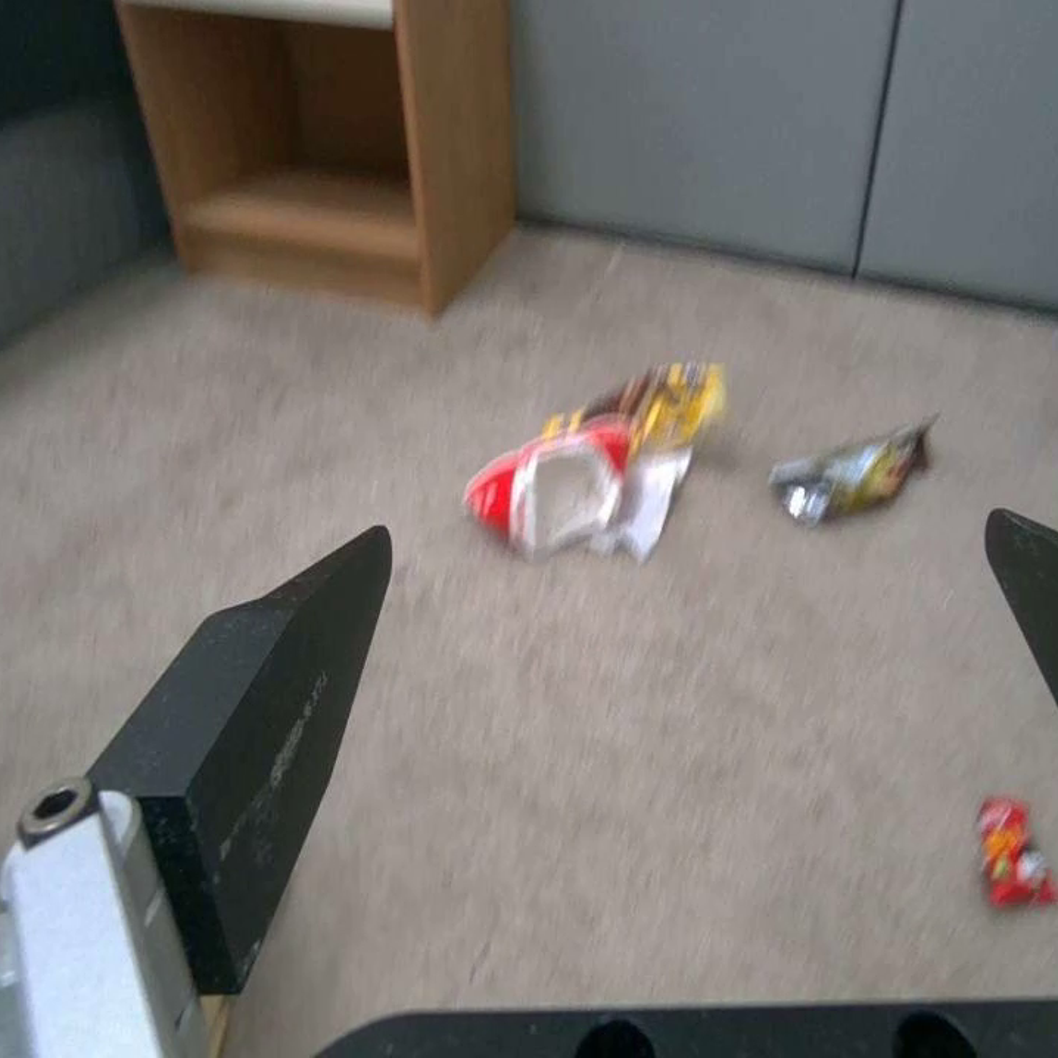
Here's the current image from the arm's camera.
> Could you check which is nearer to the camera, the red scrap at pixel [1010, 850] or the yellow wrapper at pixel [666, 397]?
The red scrap, I think.
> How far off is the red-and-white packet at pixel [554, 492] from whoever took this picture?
I'd say 0.629 metres.
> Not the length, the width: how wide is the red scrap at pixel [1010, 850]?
Something like 0.038 metres.
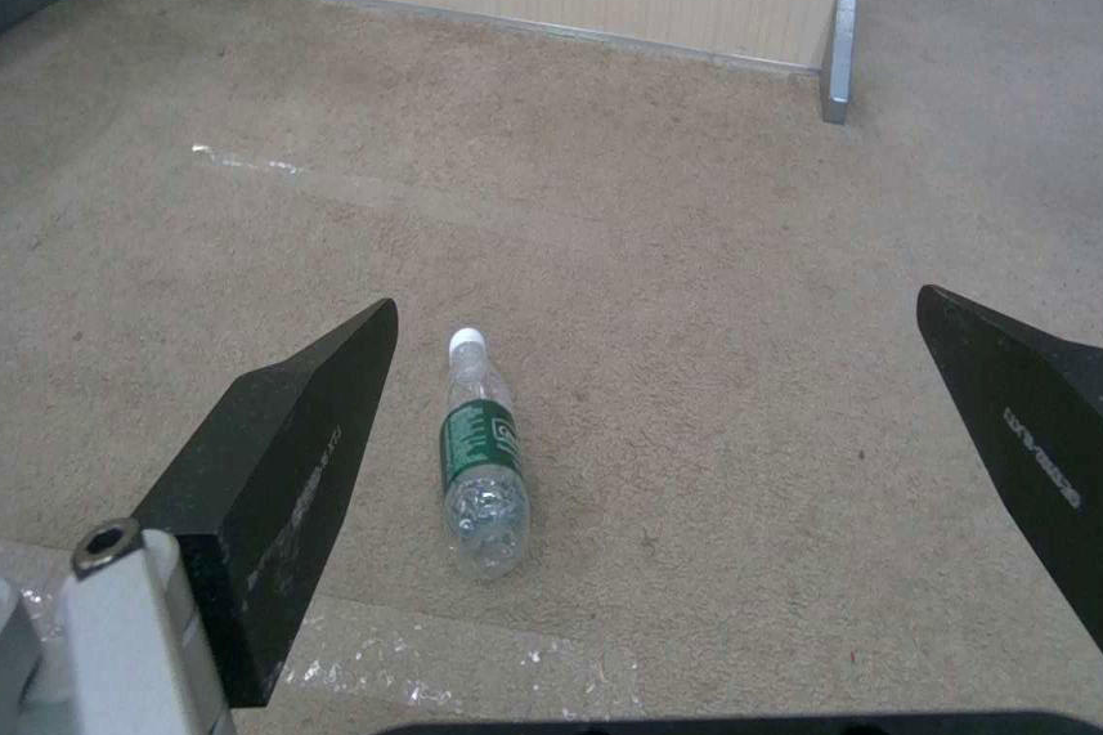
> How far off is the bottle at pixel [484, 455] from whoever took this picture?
I'd say 0.445 metres.
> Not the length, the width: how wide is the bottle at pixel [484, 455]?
Something like 0.059 metres.
